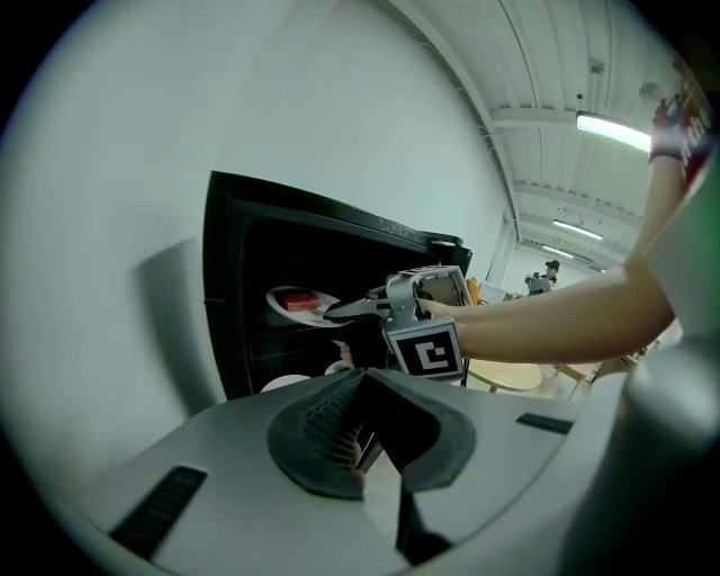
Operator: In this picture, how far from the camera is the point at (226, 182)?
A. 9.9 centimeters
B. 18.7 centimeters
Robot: A
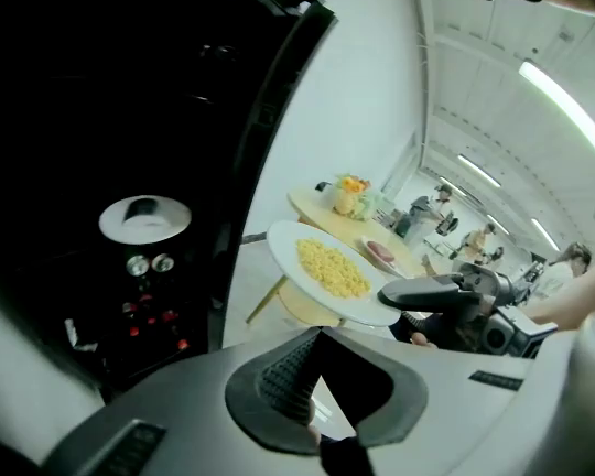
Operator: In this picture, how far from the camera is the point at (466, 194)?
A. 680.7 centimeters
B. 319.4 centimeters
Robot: B
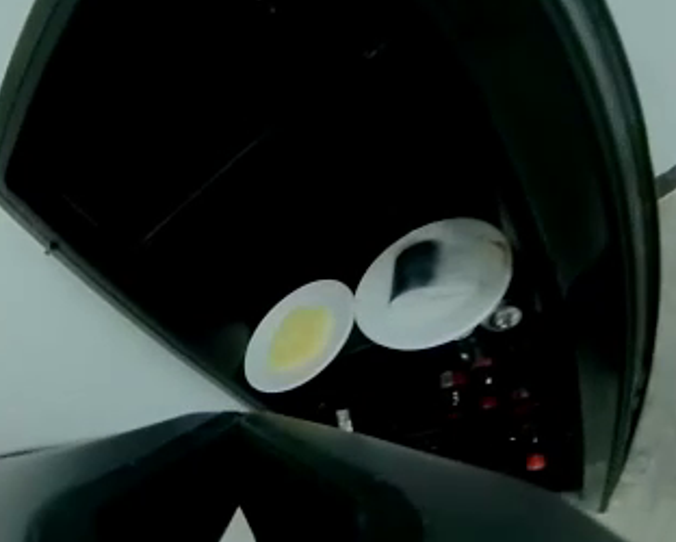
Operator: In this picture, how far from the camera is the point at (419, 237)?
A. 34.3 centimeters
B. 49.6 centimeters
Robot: A
